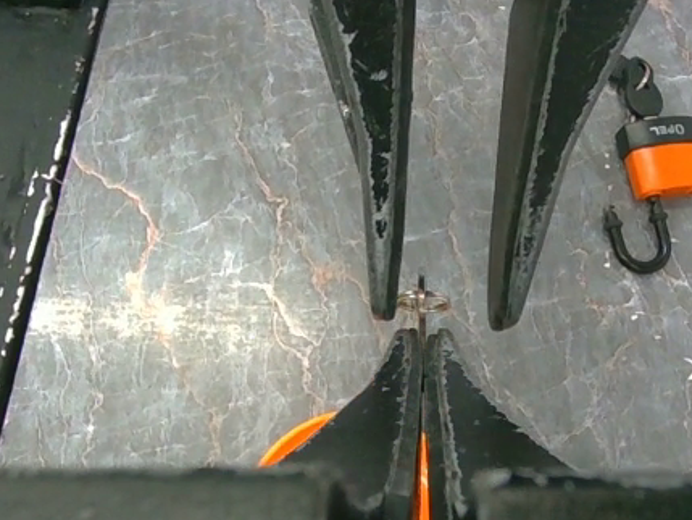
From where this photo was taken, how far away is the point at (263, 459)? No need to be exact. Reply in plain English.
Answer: I'd estimate 12 inches.
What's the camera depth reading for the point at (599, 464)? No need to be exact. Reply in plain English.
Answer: That's 13 inches.
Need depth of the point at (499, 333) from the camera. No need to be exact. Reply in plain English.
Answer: About 14 inches from the camera.
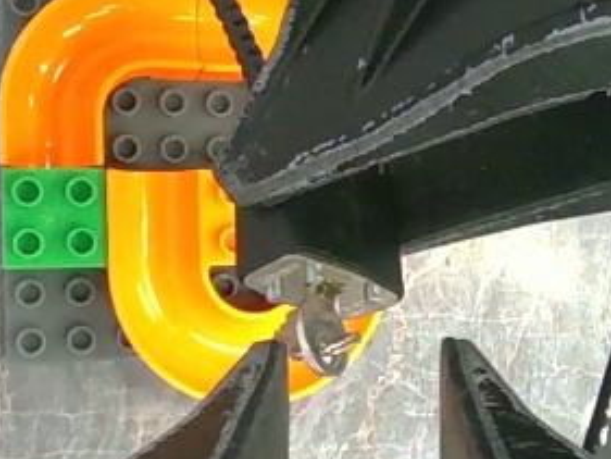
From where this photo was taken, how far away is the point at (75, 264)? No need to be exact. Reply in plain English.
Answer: I'd estimate 12 inches.
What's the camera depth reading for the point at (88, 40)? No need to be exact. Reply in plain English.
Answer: That's 12 inches.
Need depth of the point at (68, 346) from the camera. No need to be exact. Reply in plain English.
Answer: About 12 inches from the camera.
